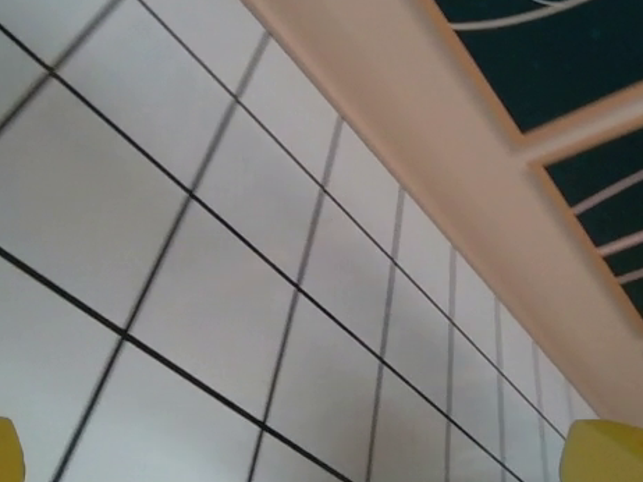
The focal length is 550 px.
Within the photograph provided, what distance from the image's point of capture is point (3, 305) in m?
0.22

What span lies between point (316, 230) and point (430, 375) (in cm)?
16.8

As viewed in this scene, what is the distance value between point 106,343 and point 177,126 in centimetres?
14.8

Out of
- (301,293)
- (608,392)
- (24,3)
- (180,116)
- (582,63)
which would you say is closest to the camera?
(24,3)

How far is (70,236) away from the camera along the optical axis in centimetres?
25.5

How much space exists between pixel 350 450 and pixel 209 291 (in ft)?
0.48

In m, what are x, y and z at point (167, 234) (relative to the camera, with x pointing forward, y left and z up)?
(0.302, 0.086, 0.004)

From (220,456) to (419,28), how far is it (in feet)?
1.23

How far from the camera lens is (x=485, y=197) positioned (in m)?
0.59

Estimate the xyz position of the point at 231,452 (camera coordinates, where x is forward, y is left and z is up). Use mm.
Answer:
(287, 47, -111)

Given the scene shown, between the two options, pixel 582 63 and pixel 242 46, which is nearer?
pixel 242 46

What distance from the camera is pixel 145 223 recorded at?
293 mm

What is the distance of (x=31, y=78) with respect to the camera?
0.27 m

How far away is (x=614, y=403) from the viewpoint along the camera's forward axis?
83.8cm

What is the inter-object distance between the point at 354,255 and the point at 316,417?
5.61 inches

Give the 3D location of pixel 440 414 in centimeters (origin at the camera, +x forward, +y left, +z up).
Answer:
(46.9, -10.0, -14.6)

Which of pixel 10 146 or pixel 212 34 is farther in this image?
pixel 212 34

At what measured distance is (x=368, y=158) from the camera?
1.712 feet

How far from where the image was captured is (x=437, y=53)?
19.20 inches

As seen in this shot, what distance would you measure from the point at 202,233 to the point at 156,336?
0.240 ft

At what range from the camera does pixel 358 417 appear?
1.249ft

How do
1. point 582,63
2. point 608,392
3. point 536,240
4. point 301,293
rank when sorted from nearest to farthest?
point 301,293 < point 582,63 < point 536,240 < point 608,392
